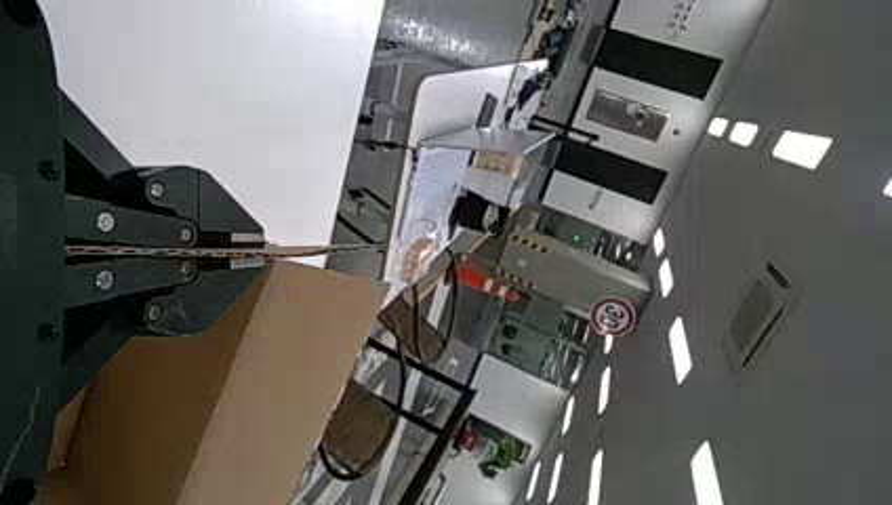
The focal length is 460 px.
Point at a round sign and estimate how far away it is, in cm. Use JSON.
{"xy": [615, 318], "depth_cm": 481.8}
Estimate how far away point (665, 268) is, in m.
7.607
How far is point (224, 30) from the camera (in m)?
0.318
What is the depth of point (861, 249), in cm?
284.8
